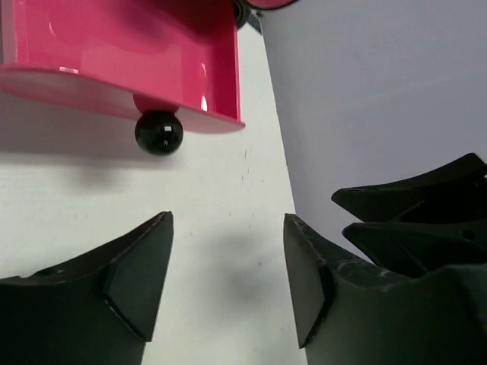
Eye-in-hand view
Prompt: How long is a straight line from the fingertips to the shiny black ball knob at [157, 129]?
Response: It measures 2.9 inches.

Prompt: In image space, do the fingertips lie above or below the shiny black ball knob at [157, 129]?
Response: In the image, the fingertips are below the shiny black ball knob at [157, 129].

